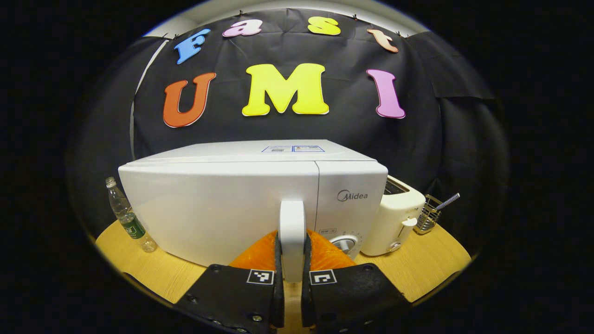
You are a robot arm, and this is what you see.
Query: How far away from the viewer does the microwave oven at (242, 204) sit?
(A) 7 cm (B) 13 cm
Result: (B) 13 cm
Query: Which would the camera see as farther away: the round dial at (344, 243) or the cream toaster at (397, 217)?
(A) the round dial (B) the cream toaster
Result: (B) the cream toaster
Query: Depth of point (209, 161) from the viewer?
(A) 13 cm (B) 23 cm
Result: (A) 13 cm
Query: What's the as-the-crow-flies distance from the white vertical door handle at (293, 232) to point (317, 118)?
(A) 20 cm (B) 51 cm (C) 13 cm (D) 32 cm
Result: (B) 51 cm
